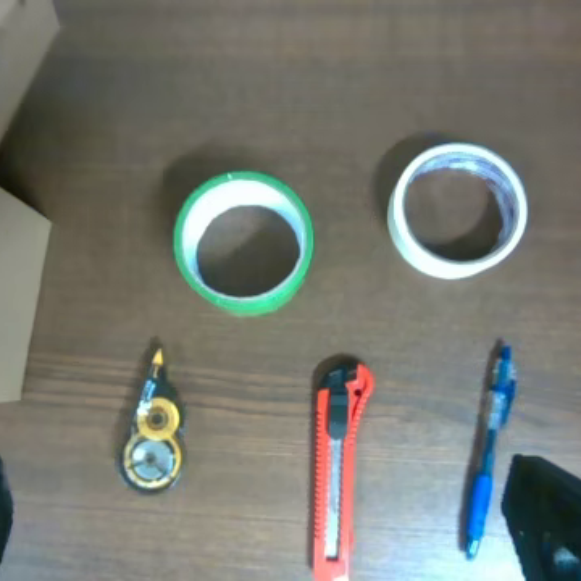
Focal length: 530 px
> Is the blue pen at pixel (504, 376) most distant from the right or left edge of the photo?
left
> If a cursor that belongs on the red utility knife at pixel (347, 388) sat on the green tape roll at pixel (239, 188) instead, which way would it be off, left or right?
left
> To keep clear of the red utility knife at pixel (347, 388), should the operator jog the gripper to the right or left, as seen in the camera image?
left
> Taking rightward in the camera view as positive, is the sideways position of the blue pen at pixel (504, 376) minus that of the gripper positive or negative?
positive
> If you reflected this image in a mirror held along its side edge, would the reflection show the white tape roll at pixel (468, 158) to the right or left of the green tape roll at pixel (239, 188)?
left
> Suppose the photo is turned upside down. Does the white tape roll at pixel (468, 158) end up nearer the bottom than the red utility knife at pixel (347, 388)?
yes
